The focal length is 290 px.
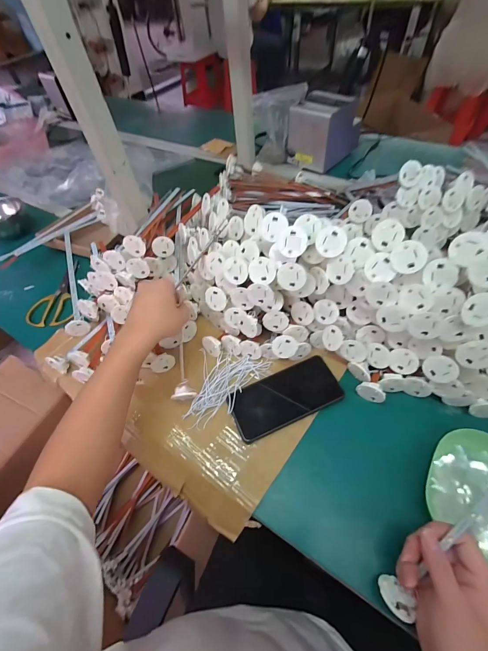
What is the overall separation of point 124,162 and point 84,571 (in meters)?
0.590

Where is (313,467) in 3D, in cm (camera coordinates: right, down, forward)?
(9.4, 19.2, 39.1)

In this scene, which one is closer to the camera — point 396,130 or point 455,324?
point 455,324

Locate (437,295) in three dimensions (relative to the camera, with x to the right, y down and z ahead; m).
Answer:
(0.234, -0.037, 0.348)

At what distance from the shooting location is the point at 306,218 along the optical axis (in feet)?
1.258

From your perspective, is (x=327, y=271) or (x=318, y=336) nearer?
(x=327, y=271)

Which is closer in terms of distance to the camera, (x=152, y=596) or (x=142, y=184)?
(x=152, y=596)

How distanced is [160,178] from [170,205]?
0.344m

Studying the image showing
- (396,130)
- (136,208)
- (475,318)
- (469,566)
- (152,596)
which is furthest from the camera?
(396,130)

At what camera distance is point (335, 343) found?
1.426 feet

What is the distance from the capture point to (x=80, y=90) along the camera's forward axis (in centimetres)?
43.8

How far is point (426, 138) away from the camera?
1524mm

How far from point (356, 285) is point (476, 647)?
1.173 feet

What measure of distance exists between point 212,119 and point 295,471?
1.941 m

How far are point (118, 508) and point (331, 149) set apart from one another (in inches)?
51.01

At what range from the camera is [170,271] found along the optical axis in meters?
0.564

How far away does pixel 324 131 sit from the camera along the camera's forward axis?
743 millimetres

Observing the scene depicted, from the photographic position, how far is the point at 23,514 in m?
0.268

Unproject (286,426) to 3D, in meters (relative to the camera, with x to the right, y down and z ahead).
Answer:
(0.062, 0.146, 0.417)

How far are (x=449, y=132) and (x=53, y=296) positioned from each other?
1954 millimetres

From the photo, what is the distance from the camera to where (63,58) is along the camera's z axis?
1.334 ft

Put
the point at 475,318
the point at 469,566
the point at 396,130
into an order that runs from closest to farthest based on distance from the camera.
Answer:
the point at 469,566
the point at 475,318
the point at 396,130

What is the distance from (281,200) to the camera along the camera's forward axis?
76.4 cm
